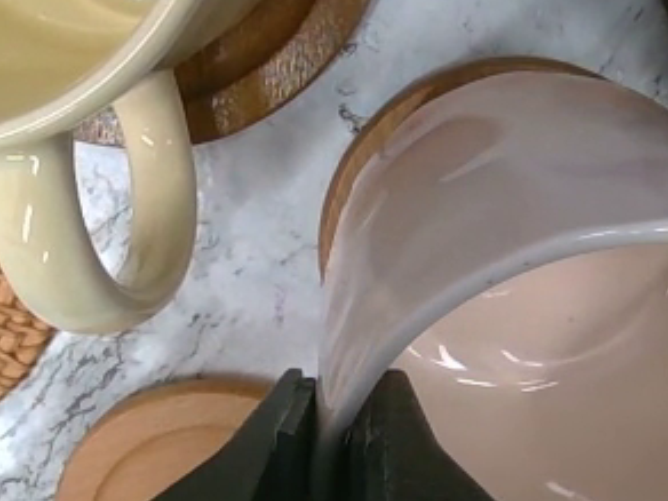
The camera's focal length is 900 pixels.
Estimate depth: the point at (406, 460). Use cm. Digits only. Answer: 9.8
The point at (26, 58) to the point at (666, 358), how far in cm? Digits only. Answer: 13.7
Is it the point at (314, 17) or the point at (26, 58) that's closer to the camera? Answer: point at (26, 58)
Please report the distance between the lens and the point at (666, 358). Use cm. Digits only. Answer: 18.2
Is the point at (117, 62) out past 8 centimeters from the camera? Yes or no? Answer: Yes.
How far is the point at (293, 255) from where the picture was taken in cm? Digits only. Answer: 21.9
Estimate the distance between the camera and the point at (293, 161). Use cm. Digits only. Answer: 21.3
